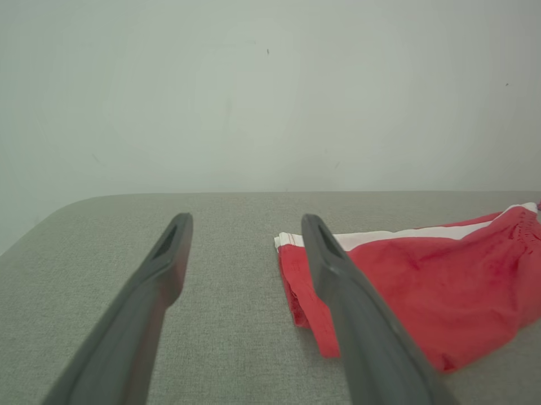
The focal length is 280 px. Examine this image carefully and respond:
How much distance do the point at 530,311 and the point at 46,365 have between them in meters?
0.41

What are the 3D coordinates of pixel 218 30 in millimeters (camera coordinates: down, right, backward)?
(-353, -107, -558)

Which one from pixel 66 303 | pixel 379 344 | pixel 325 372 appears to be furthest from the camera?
pixel 66 303

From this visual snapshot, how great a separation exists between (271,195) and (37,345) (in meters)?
0.38

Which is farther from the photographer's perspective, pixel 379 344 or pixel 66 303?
pixel 66 303

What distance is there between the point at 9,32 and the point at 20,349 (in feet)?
2.12

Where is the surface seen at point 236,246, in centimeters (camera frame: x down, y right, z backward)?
(5.5, -4.4, -34.0)

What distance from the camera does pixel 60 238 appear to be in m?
0.35

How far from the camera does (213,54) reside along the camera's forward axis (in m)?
0.57

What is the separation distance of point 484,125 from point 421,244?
60.2 cm

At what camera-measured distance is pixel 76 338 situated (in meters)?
0.22

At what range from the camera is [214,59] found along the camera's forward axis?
576 millimetres

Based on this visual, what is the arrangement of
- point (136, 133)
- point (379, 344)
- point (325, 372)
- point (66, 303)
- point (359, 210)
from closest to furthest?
point (379, 344), point (325, 372), point (66, 303), point (359, 210), point (136, 133)

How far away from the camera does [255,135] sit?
0.65 m

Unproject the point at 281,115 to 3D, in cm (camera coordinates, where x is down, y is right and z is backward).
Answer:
(-20.0, 2.3, -64.3)

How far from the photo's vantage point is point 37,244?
0.34m

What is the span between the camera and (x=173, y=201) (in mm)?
456

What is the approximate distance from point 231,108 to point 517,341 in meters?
0.59

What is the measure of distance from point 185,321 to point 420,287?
231 mm

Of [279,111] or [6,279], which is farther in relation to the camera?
[279,111]

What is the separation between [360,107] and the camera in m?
0.67

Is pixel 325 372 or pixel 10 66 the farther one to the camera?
pixel 10 66

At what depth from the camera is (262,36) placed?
0.57 metres
